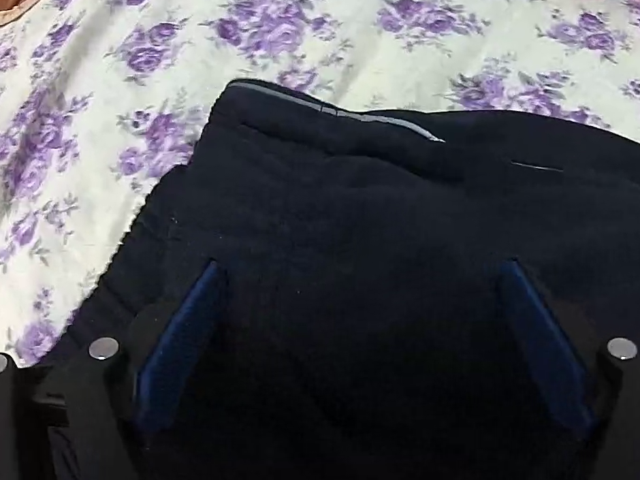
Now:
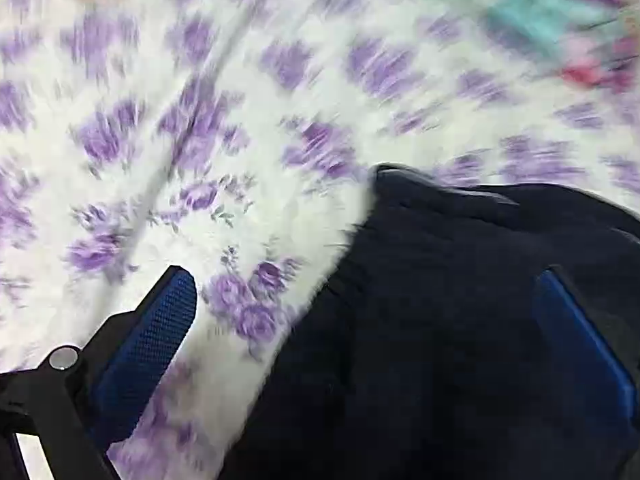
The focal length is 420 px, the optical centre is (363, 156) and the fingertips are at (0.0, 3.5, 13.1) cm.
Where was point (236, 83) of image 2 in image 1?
[88, 84]
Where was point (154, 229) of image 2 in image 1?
out of view
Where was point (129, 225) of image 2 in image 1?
out of view
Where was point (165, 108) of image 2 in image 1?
[3, 133]
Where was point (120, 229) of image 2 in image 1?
out of view
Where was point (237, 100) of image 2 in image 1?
[84, 104]
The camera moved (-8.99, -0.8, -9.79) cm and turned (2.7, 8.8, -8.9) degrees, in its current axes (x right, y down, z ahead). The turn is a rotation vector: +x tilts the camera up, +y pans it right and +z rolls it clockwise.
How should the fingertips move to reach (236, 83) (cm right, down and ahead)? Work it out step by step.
Same point in image 1: (88, 84)
Lens distortion: too large to triangulate
Depth by eye ≈ 27.0 cm
Right of the camera ≈ -8.5 cm
Down from the camera ≈ -4.9 cm
Offset = (right, down, depth) − fingertips = (-8.5, -4.9, 27.0) − (0.0, 3.5, 13.1) = (-8.5, -8.4, 13.9) cm
Would the fingertips close on that exact spot? no
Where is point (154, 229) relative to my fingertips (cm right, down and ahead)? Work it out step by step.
Same point in image 1: out of view, so can't triangulate
Depth by eye ≈ 19.7 cm
Right of the camera ≈ -10.9 cm
Down from the camera ≈ 3.8 cm
Offset = (right, down, depth) − fingertips = (-10.9, 3.8, 19.7) − (0.0, 3.5, 13.1) = (-10.9, 0.3, 6.6) cm
Would the fingertips close on that exact spot? no
